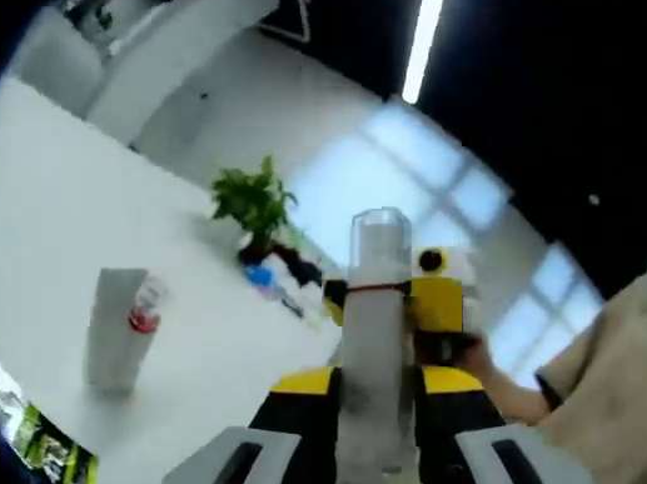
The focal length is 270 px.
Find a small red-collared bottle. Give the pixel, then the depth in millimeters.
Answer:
(145,323), 221 millimeters

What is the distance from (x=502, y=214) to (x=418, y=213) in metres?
0.871

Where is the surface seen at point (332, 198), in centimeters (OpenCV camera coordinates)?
(7.4, -39.1, 236.2)

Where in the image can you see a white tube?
(110, 327)

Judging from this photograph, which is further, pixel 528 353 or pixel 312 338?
pixel 528 353

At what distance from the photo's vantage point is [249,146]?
97.55 inches

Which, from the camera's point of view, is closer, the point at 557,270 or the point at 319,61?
the point at 557,270

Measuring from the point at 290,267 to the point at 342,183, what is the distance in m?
1.250

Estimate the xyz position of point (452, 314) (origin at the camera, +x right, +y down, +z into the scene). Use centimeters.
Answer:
(5.8, 3.3, 10.7)

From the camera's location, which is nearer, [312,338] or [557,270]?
[312,338]

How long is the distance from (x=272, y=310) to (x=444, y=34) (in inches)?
94.60

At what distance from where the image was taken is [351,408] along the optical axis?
89 mm

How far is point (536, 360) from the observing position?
1880 millimetres

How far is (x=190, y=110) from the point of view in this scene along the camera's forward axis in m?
2.574

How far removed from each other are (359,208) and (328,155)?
58.6cm

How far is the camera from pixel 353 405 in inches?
3.52

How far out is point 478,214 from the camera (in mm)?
2171

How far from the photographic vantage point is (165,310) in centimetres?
44.3

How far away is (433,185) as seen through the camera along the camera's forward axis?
226.5 centimetres

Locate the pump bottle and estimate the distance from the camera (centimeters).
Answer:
(372,359), 9.4 centimeters

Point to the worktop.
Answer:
[54, 234]
